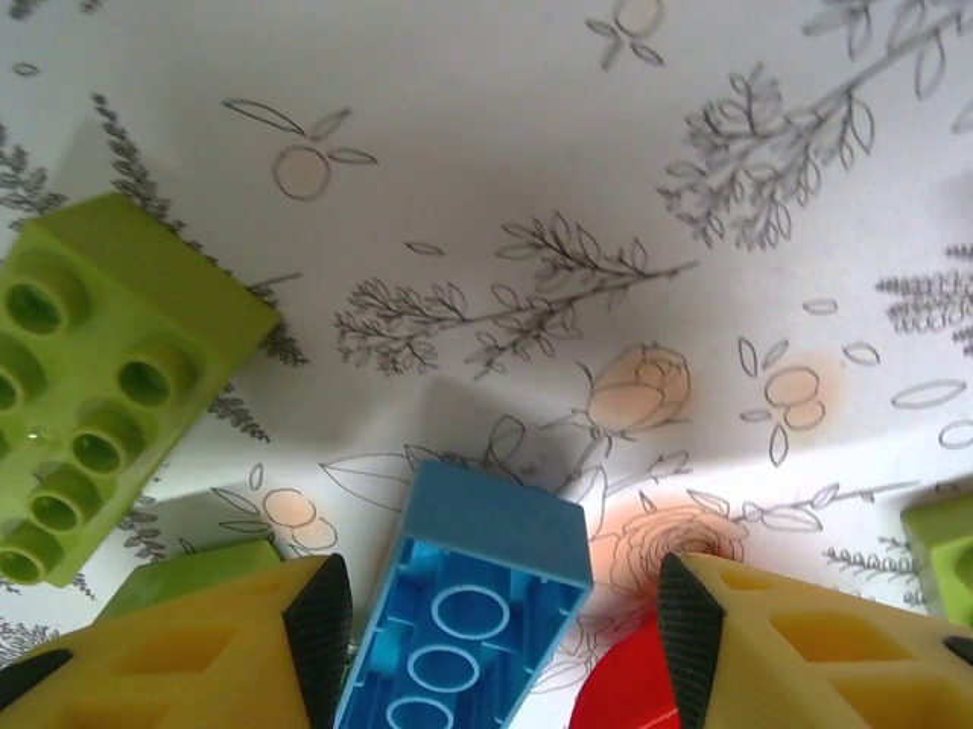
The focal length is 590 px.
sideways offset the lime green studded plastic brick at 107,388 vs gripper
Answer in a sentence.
To be in line with the lime green studded plastic brick at 107,388, the fingertips should slide 5.8 cm left.
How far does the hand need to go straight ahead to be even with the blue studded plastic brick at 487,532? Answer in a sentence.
The gripper's remaining advance to be level with the blue studded plastic brick at 487,532 is 0.7 cm.
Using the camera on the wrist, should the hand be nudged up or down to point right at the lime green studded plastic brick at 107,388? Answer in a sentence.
Judging by the wrist camera, the tool tip reaches alignment with the lime green studded plastic brick at 107,388 by moving up.
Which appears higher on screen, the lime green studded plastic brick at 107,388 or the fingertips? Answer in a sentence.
In the photo, the lime green studded plastic brick at 107,388 appears higher than the fingertips.
